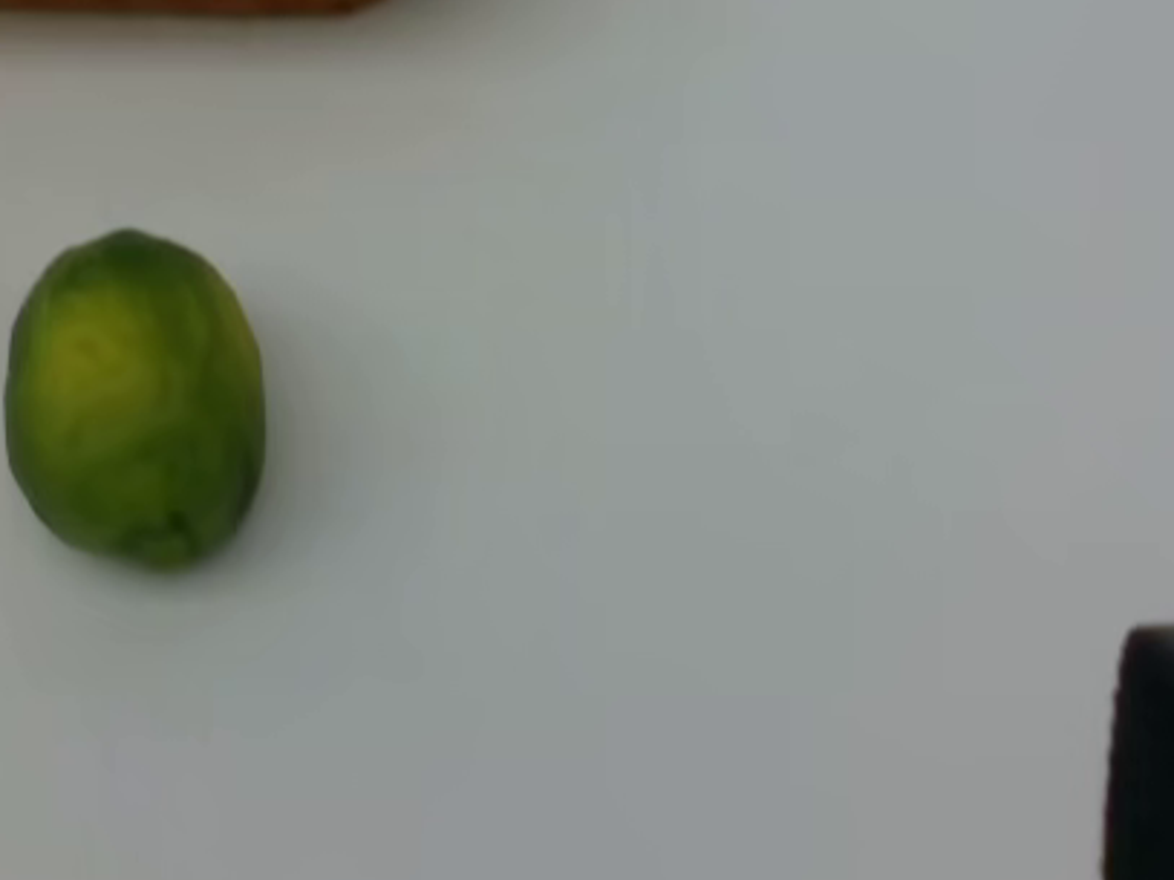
<question>With pixel x increasing to the right, is the green lime's x-coordinate minus the image centre's x positive or negative?</question>
<answer>Negative</answer>
<question>If you read the photo like a line of Hebrew text, does the green lime come after or before the middle?</question>
<answer>After</answer>
